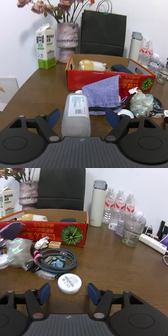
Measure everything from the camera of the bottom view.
<question>Before I do anything, I need to know how wide the flat white round lid at 69,283 is.
(A) 4.1 centimeters (B) 12.7 centimeters (C) 6.0 centimeters (D) 8.7 centimeters</question>
<answer>(A)</answer>
<question>Depth of the paper wad at 41,243 from the viewer?
(A) 15.2 centimeters (B) 26.2 centimeters (C) 8.8 centimeters (D) 5.1 centimeters</question>
<answer>(B)</answer>
<question>Ranking the red cardboard box at 40,229 and the flat white round lid at 69,283 by distance from the camera, which comes out farther?
(A) the flat white round lid (B) the red cardboard box</question>
<answer>(B)</answer>
